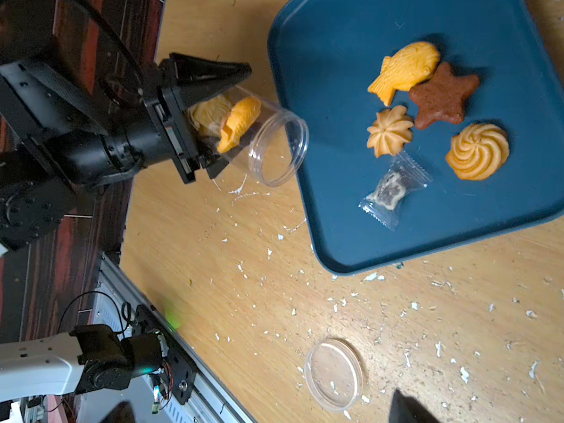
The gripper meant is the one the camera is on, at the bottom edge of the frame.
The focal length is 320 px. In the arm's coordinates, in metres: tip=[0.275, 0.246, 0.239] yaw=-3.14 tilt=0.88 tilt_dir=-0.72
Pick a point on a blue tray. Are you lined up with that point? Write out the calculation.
Blue tray: pixel (374, 4)
Where the gripper would land, going straight down: (448, 317)
Gap right in the picture ≈ -0.054 m
Gap up in the picture ≈ 0.280 m
Picture right, in the arm's axes = (cos(yaw), sin(yaw)) = (cos(-3.14), sin(-3.14)) = (-1.000, -0.002)
Picture up, in the arm's axes = (-sin(yaw), cos(yaw)) = (0.002, -1.000)
Move = gap right * picture right + gap up * picture up = -0.054 * (-1.000, -0.002) + 0.280 * (0.002, -1.000) = (0.055, -0.280) m
Target = tip + move = (0.275, 0.246) + (0.055, -0.280) = (0.330, -0.034) m
Distance to move = sqrt(0.055^2 + (-0.280)^2) = 0.285 m
Lined up (within 0.02 m)? 0.285 >= 0.02, so no
